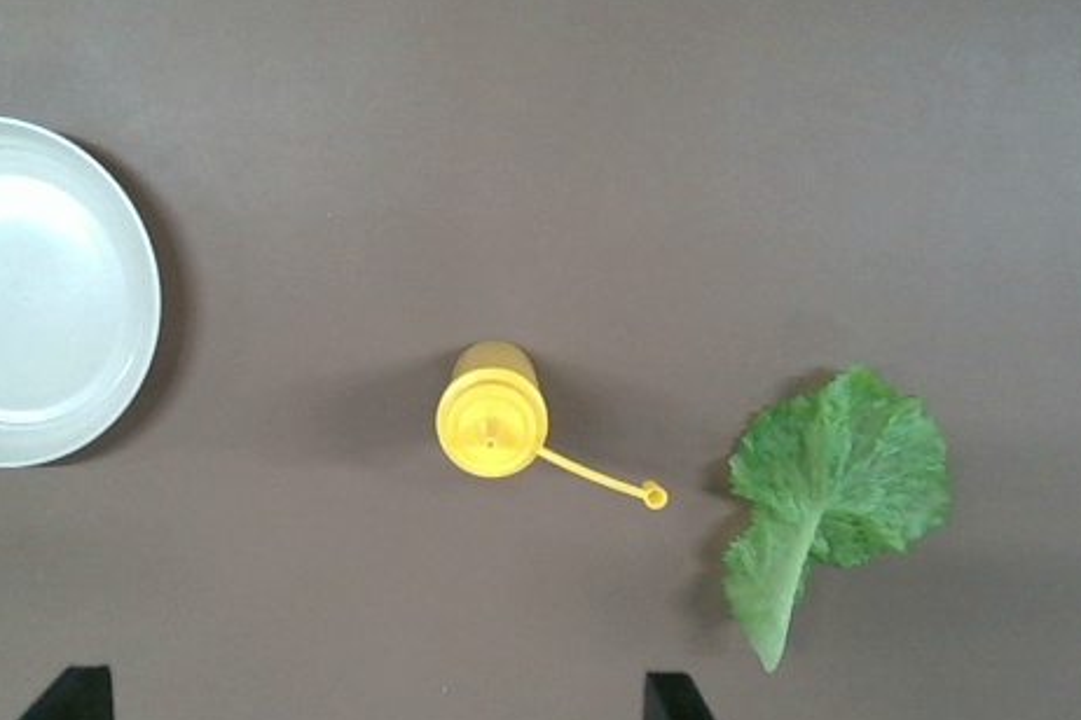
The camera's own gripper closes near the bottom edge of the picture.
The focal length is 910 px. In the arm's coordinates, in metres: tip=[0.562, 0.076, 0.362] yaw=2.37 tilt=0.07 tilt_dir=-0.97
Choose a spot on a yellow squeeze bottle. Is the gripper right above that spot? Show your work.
Yellow squeeze bottle: pixel (490, 417)
Spot straight below the gripper: (450, 454)
Error right in the image ≈ 0.016 m
Error up in the image ≈ 0.016 m
Image right, in the arm's axes = (cos(yaw), sin(yaw)) = (cos(2.37), sin(2.37)) = (-0.717, 0.697)
Image up, in the arm's axes = (-sin(yaw), cos(yaw)) = (-0.697, -0.717)
Move = error right · image right + error up · image up = 0.016 · (-0.717, 0.697) + 0.016 · (-0.697, -0.717) = (-0.023, 0.000) m
Goal = tip + move = (0.562, 0.076) + (-0.023, 0.000) = (0.539, 0.076) m
Length of the move = √((-0.023)² + 0.000²) = 0.023 m
Lined up (within 0.02 m)? 0.023 ≥ 0.02, so no
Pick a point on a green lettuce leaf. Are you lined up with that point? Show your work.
Green lettuce leaf: pixel (838, 466)
Spot straight below the gripper: (450, 454)
Error right in the image ≈ 0.207 m
Error up in the image ≈ -0.032 m
Image right, in the arm's axes = (cos(yaw), sin(yaw)) = (cos(2.37), sin(2.37)) = (-0.717, 0.697)
Image up, in the arm's axes = (-sin(yaw), cos(yaw)) = (-0.697, -0.717)
Move = error right · image right + error up · image up = 0.207 · (-0.717, 0.697) + (-0.032) · (-0.697, -0.717) = (-0.126, 0.167) m
Goal = tip + move = (0.562, 0.076) + (-0.126, 0.167) = (0.436, 0.243) m
Length of the move = √((-0.126)² + 0.167²) = 0.209 m
Lined up (within 0.02 m)? 0.209 ≥ 0.02, so no
